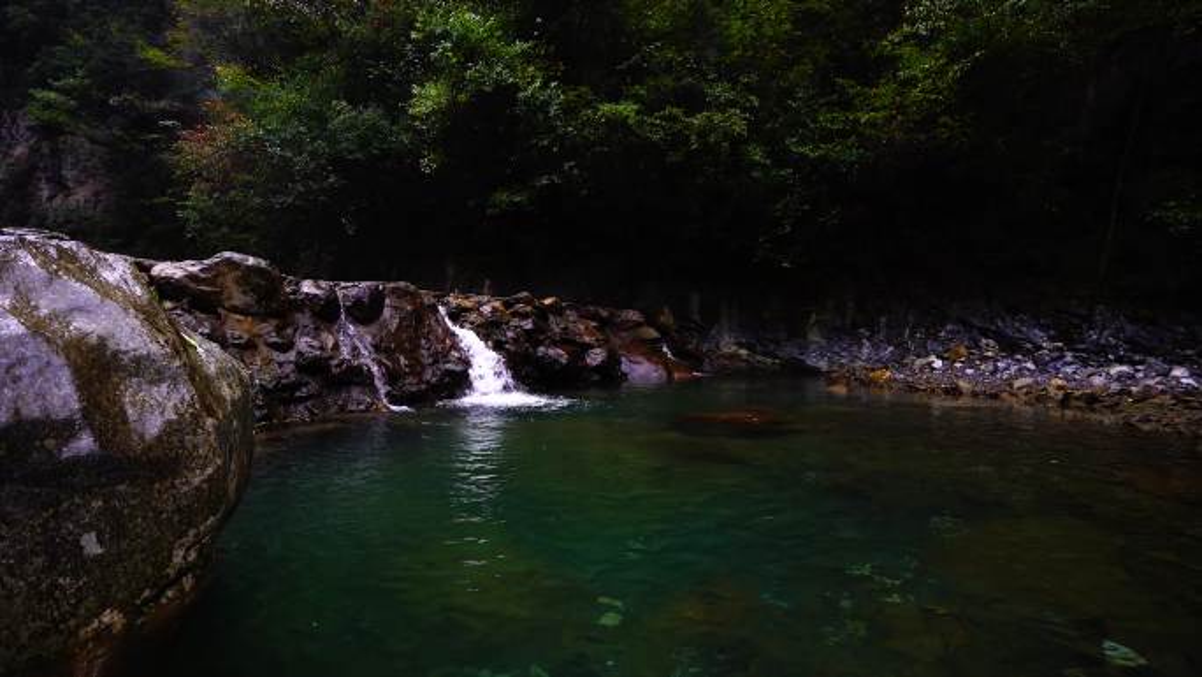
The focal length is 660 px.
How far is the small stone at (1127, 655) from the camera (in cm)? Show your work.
Endpoints: (1100, 647), (1148, 665)
Real size ~ 21.6 cm
Size in pixels = sqrt((1148 - 1100)**2 + (665 - 647)**2) = 51 px
Distance = focal length * real size / size in pixels = 660 * 21.6 / 51 = 279.5 cm
